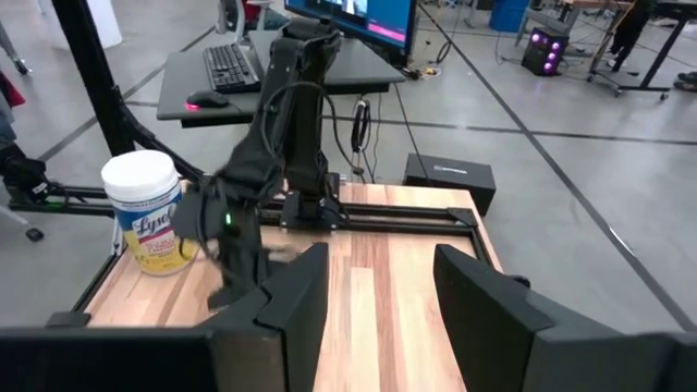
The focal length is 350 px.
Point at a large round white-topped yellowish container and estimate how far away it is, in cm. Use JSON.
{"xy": [138, 173], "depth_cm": 55.2}
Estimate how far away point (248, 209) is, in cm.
45.6
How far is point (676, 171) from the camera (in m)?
2.905
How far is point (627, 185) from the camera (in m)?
2.693
